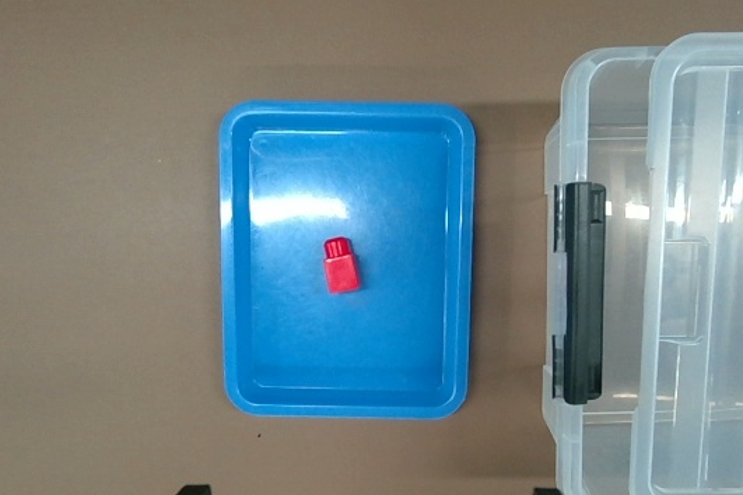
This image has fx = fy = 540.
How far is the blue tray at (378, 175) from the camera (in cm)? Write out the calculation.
True size ≈ 33.2 cm
Opposite edges: (340, 415), (348, 103)
Size in the image = √((348 − 340)² + (415 − 103)²) = 312 px
Depth = focal length × true size / size in the image = 540 × 33.2 / 312 = 57.5 cm
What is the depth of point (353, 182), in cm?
58.8
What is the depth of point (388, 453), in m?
0.63
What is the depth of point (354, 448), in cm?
63.0
